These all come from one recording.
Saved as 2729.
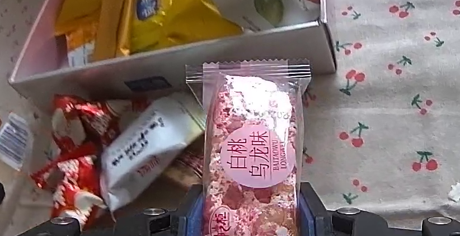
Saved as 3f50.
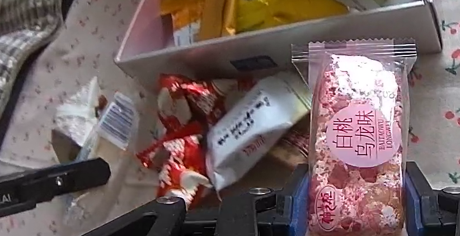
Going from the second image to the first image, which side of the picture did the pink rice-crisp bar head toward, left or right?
Left

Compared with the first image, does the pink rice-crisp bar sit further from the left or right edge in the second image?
Left

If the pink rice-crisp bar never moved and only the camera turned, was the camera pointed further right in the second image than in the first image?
No

